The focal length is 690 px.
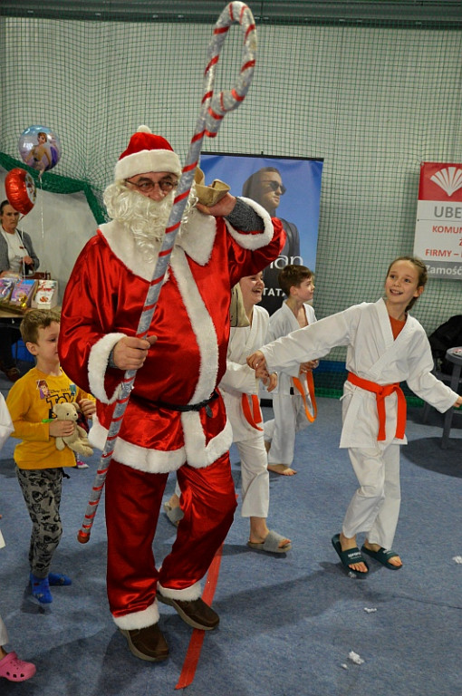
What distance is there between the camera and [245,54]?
1765 mm

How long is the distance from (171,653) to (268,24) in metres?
6.10

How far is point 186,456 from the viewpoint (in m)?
2.56

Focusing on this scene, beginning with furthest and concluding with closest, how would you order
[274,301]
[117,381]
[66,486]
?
[274,301] > [66,486] > [117,381]

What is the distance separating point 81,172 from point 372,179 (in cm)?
302

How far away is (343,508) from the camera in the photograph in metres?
4.07

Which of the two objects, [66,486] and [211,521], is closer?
[211,521]

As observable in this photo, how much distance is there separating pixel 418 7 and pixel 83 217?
12.7 ft

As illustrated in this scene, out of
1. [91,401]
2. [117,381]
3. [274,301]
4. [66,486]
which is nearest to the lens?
[117,381]

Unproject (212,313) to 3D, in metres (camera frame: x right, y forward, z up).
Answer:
(-0.07, 2.50, 0.13)

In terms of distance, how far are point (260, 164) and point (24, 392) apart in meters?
4.11

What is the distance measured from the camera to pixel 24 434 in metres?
2.84

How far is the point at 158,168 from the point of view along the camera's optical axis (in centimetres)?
245

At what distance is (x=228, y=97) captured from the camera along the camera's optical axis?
1796 mm

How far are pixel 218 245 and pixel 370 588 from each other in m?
1.79

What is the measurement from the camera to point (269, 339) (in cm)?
458

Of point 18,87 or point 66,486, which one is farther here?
point 18,87

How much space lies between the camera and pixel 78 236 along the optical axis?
23.3ft

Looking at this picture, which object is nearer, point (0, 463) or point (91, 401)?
point (91, 401)

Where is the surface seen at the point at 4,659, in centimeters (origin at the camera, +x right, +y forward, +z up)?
(-80, 241, -109)

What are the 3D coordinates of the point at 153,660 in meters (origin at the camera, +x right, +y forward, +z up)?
(-0.29, 2.60, -1.18)

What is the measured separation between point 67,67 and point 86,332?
566cm

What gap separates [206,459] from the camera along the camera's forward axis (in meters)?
2.56
